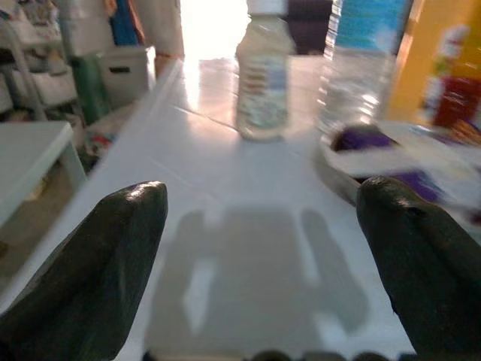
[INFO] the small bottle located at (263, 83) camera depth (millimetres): 297
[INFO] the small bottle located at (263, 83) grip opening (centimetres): 5
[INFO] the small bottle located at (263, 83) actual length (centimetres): 12
